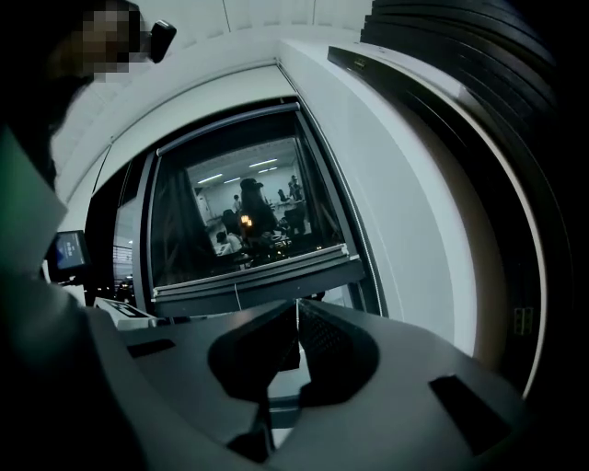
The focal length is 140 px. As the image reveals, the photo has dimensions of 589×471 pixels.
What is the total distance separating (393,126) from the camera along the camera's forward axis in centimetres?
22.1

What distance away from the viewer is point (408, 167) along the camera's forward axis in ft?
0.703

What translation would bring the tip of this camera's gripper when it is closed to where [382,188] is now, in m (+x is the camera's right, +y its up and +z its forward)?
(0.226, 0.165, 0.201)

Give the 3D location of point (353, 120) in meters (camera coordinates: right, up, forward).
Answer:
(0.168, 0.319, 0.316)

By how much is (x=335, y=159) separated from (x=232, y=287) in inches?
23.41

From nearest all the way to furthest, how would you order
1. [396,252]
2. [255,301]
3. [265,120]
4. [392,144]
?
1. [392,144]
2. [396,252]
3. [255,301]
4. [265,120]

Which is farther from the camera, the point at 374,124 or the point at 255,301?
the point at 255,301

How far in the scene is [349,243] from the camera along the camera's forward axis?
0.451 meters

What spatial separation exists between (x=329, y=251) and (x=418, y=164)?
0.344 metres

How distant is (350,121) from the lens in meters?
0.333

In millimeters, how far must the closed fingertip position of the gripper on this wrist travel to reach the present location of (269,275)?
341

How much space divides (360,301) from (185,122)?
4.118ft

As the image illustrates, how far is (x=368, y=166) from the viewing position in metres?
0.333

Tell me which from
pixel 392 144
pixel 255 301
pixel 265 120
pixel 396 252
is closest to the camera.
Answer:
pixel 392 144

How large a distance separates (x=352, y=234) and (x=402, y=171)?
26.4cm

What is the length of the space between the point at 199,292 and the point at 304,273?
0.381m

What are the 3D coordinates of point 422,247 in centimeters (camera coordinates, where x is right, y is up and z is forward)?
(26.0, -3.2, 22.3)

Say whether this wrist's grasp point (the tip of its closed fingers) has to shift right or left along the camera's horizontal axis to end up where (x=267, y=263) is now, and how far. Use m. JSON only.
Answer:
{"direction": "left", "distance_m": 0.084}

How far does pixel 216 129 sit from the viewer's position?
0.564 metres

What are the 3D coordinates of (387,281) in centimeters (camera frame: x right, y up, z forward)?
(27.6, -14.8, 35.6)

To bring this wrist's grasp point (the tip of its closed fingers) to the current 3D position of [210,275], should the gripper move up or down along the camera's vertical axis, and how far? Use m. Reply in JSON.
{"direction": "down", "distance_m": 0.098}

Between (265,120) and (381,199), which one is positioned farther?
(265,120)

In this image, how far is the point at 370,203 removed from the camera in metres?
0.374

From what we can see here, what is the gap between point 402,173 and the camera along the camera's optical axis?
0.762 feet

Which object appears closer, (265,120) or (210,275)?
(210,275)

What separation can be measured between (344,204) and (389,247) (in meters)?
0.214

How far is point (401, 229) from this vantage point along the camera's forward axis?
276mm
